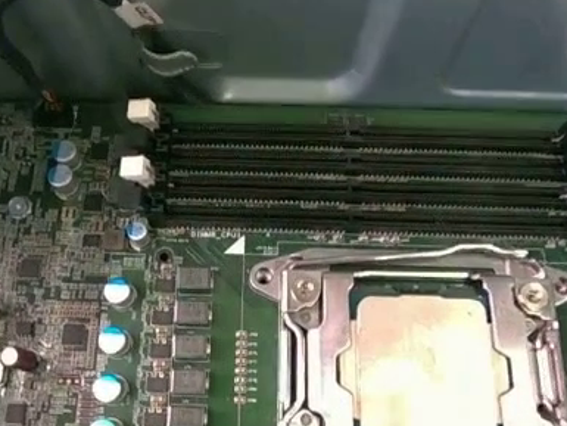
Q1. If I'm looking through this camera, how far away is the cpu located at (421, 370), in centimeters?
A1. approx. 17.0 centimeters

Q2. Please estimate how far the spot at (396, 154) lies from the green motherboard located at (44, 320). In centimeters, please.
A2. approx. 12.6 centimeters

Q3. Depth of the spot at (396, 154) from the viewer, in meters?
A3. approx. 0.201 meters

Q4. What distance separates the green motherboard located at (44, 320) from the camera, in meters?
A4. approx. 0.175 meters

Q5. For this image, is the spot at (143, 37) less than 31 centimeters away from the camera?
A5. yes

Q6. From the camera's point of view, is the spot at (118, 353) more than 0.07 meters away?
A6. yes

